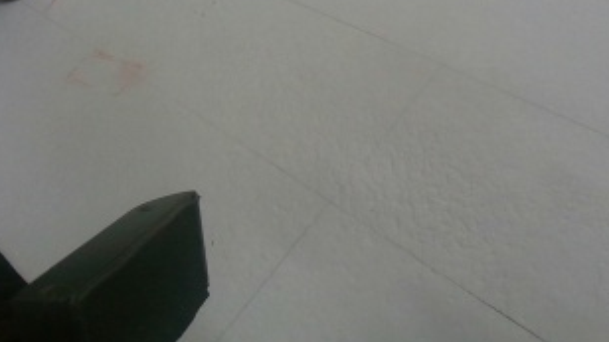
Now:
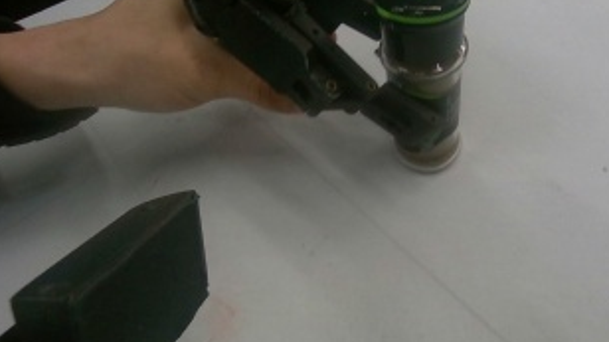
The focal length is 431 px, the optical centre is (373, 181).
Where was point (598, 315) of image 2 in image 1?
[434, 1]
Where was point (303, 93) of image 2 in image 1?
out of view
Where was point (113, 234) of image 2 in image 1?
on the gripper
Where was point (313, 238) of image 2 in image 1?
[201, 6]
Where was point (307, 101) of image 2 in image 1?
out of view
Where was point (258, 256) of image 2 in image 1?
[155, 28]
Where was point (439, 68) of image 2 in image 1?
out of view
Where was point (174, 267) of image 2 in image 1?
on the gripper
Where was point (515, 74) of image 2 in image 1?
out of view
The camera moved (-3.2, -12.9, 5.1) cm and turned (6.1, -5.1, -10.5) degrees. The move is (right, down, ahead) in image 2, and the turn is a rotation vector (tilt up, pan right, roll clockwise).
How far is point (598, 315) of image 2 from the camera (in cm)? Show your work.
In image 1: (434, 1)
Lens distortion: small
Without the rotation = (434, 1) rotated by (-6.1, 5.1, 10.5) degrees = (498, 67)
Disparity in y = 67 - 315 = -248 px
Pixels from centre = 67 - 181 = -114 px
Depth = (focal length * move down - pixels from centre * move ahead) / disparity = (431 * (-12.9) - (-114) * 5.1) / (-248) = (-5559.9 - (-581.4)) / (-248) = -4978.5 / (-248) = 20.1 cm
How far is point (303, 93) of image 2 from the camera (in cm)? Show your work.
In image 1: out of view, so can't triangulate
Depth: about 18.4 cm
